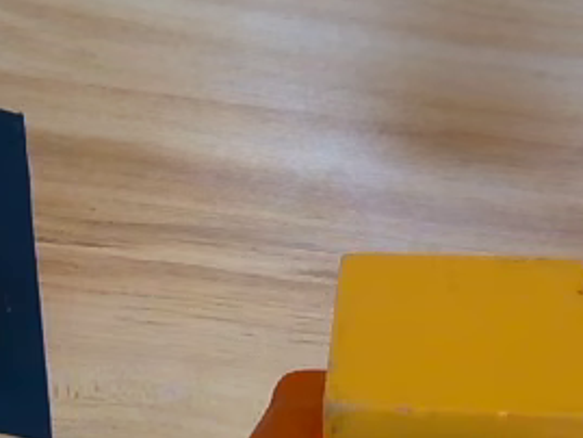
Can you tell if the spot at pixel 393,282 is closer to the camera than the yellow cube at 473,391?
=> No
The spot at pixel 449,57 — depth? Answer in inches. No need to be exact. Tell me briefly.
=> The z-distance from the camera to the spot at pixel 449,57 is 8 inches.
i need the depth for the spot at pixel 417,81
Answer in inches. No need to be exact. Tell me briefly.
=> The distance from the camera to the spot at pixel 417,81 is 8 inches.
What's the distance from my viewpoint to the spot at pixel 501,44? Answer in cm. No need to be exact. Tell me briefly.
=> In camera coordinates, the spot at pixel 501,44 has a depth of 21 centimetres.
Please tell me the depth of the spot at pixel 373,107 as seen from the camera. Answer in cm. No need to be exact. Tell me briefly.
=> Looking through the camera, the spot at pixel 373,107 is about 22 centimetres away.
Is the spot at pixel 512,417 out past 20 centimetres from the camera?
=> No
